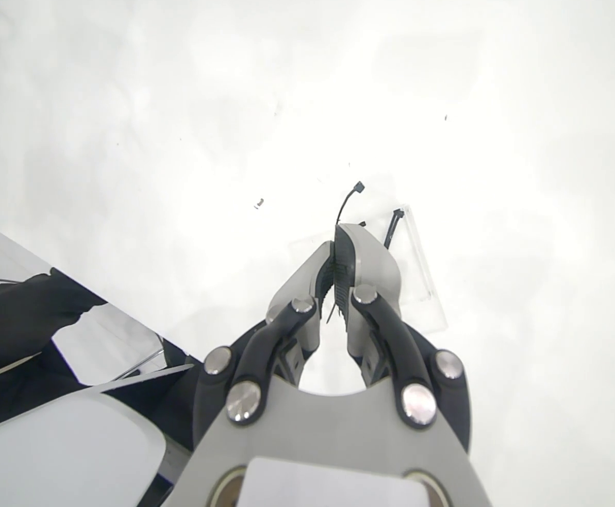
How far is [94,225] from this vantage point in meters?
0.291

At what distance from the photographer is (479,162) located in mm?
150

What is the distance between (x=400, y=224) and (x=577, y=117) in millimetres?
131

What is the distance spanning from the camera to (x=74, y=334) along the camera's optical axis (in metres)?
1.562

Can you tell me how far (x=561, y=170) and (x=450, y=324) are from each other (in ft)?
0.453

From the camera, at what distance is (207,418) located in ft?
0.214

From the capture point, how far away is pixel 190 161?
0.231 metres

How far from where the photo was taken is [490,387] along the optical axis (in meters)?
0.188

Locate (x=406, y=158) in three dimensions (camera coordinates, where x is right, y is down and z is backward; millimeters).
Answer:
(78, -75, -166)

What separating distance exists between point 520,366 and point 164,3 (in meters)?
0.432

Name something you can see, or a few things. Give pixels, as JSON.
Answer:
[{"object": "clear plastic tray", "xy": [428, 290]}, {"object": "black zip tie", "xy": [359, 187]}]

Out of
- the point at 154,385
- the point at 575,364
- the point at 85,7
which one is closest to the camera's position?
the point at 575,364

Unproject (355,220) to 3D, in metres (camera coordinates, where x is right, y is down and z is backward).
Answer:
(0.043, -0.029, -0.192)

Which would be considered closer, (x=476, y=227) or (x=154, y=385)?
(x=476, y=227)

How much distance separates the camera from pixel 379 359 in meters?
0.075

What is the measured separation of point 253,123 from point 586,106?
241 mm

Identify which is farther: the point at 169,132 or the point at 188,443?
the point at 188,443

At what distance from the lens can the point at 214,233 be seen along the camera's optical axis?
0.242 metres
